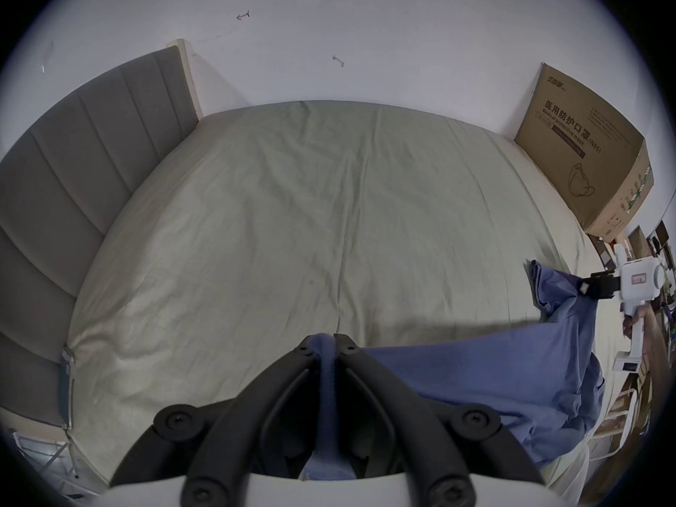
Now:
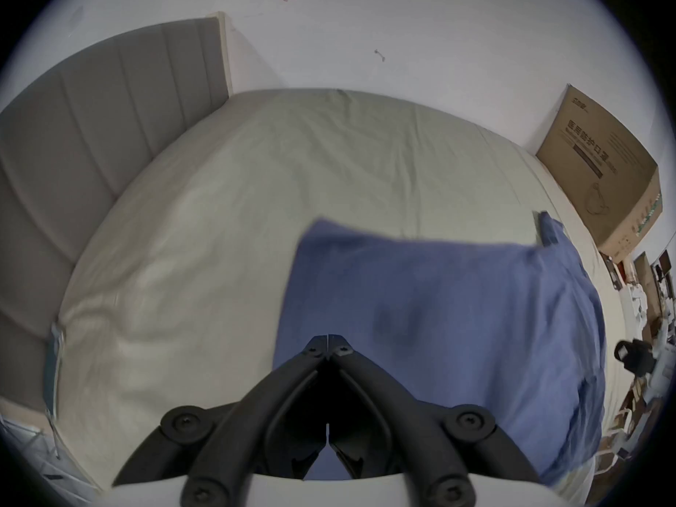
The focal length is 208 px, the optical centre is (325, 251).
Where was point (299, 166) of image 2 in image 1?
[249, 196]
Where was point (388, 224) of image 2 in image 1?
[322, 246]
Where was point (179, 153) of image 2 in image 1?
[152, 189]
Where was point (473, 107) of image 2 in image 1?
[441, 101]
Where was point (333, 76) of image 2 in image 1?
[295, 89]
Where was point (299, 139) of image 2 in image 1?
[253, 166]
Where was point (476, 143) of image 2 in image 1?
[440, 140]
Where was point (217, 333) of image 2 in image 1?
[184, 350]
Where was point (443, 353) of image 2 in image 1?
hidden
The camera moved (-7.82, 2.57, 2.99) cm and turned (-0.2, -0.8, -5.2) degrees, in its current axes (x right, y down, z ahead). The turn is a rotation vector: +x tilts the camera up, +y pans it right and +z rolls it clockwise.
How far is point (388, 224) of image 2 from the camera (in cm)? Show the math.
Match in image 1: (322, 246)
Lens distortion: small
Corrected for the turn = (322, 246) rotated by (0.2, 0.8, 5.2) degrees = (325, 245)
Shift in x = 325 - 388 = -63 px
Pixels from centre = 325 - 325 = 0 px
Depth = (focal length * move right - pixels from centre * move ahead) / shift = (208 * (-7.82) - 0 * 2.99) / (-63) = (-1626.56 - 0) / (-63) = -1626.56 / (-63) = 25.8 cm
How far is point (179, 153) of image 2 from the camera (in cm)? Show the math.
Match in image 1: (152, 189)
Lens distortion: too large to triangulate
Estimated depth ~ 35.6 cm
